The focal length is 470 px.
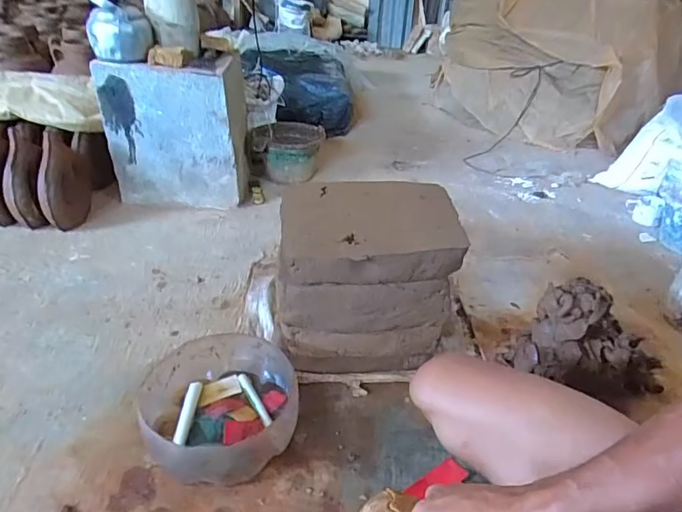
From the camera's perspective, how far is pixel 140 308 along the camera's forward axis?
1.07 meters

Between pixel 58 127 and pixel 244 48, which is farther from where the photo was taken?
pixel 244 48

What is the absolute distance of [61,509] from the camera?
0.68 metres

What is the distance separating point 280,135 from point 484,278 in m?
0.91

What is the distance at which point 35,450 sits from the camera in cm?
76.1

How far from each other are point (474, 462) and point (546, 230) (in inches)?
40.73

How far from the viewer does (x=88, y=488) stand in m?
0.71

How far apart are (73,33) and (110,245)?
3.928 ft

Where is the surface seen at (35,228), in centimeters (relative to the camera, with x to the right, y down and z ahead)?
(-81.4, -7.0, 130.9)

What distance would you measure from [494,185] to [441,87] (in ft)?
3.35

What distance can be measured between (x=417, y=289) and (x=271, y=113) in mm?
1148

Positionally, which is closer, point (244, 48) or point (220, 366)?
point (220, 366)

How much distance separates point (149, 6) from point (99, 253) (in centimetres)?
66.3

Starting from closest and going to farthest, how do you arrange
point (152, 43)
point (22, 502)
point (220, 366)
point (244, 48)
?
point (22, 502)
point (220, 366)
point (152, 43)
point (244, 48)

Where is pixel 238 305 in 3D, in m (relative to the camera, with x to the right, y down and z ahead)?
(-0.234, 0.115, 1.095)

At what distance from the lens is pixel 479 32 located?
2.24m

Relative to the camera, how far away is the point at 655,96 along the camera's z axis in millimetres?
2090

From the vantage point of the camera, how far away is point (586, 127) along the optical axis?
2002mm

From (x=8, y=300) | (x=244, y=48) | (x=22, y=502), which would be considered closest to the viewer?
(x=22, y=502)

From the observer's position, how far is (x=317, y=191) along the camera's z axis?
87.1 cm

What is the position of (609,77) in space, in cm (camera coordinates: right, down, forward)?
(105.3, -69.6, 180.6)

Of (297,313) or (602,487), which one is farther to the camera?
(297,313)

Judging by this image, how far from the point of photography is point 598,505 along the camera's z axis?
321mm
